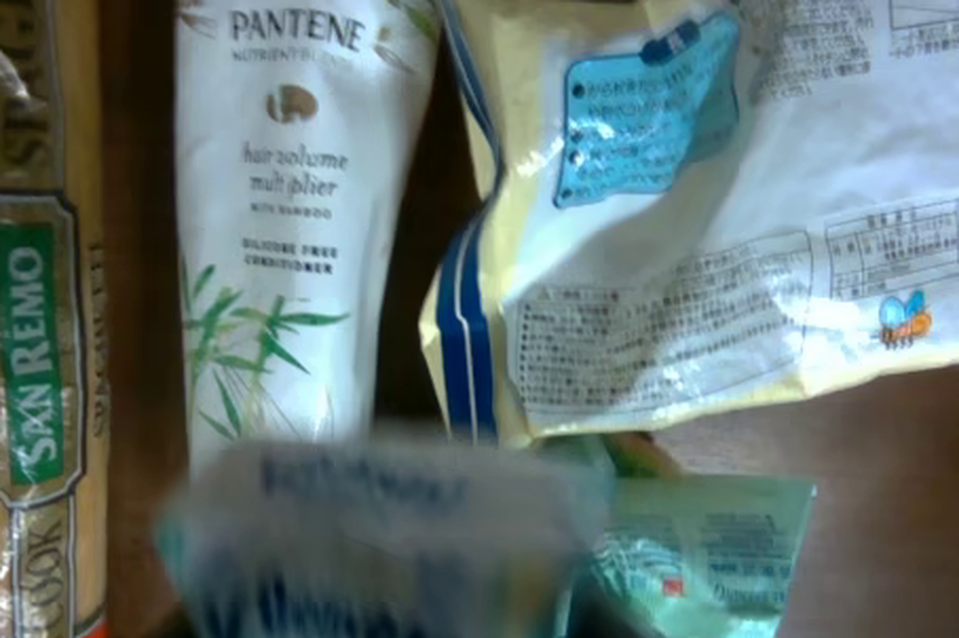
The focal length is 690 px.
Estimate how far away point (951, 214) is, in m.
0.175
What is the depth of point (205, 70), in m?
0.160
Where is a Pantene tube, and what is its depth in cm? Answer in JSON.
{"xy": [305, 68], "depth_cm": 15.2}
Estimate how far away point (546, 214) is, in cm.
15.4
